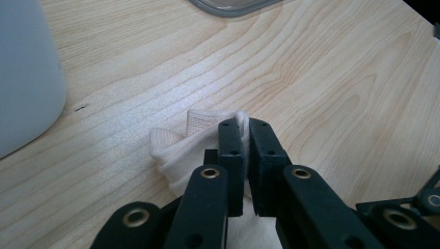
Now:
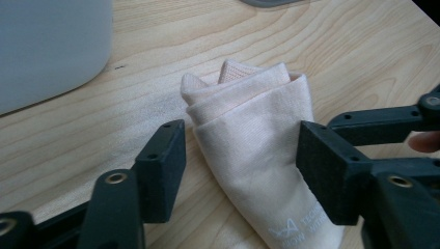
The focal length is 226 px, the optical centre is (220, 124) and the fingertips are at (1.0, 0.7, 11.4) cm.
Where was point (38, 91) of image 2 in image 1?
out of view
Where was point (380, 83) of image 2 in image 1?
[360, 82]
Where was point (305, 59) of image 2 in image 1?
[281, 68]
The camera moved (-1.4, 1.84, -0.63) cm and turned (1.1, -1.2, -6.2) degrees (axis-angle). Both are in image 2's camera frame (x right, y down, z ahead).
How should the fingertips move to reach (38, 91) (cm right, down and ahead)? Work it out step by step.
In image 1: out of view, so can't triangulate
Depth: about 9.6 cm
Right of the camera = (x - centre x) * depth / focal length = (38 - 220) * 9.6 / 226 = -7.7 cm
Down from the camera = (y - centre y) * depth / focal length = (91 - 124) * 9.6 / 226 = -1.4 cm
From the fingertips = (right, down, depth) - fingertips = (-7.7, -1.4, 9.6) - (1.0, 0.7, 11.4) = (-8.7, -2.1, -1.8) cm
Would closing now pinch that exact spot? no
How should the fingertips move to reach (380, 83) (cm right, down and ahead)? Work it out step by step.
In image 1: (360, 82)
Lens distortion: small
Corrected for the turn = (360, 82) rotated by (-1.1, 1.2, 6.2) degrees = (370, 102)
Shift in y = 102 - 83 = 19 px
Pixels from centre = 102 - 124 = -22 px
Depth = (focal length * move down - pixels from centre * move ahead) / shift = (226 * 1.84 - (-22) * (-0.63)) / 19 = (415.84 - 13.86) / 19 = 401.98 / 19 = 21.2 cm
Right of the camera: about 15.2 cm
Down from the camera: about -3.9 cm
From the fingertips = (right, down, depth) - fingertips = (15.2, -3.9, 21.2) - (1.0, 0.7, 11.4) = (14.2, -4.6, 9.8) cm
Would closing now pinch that exact spot? no
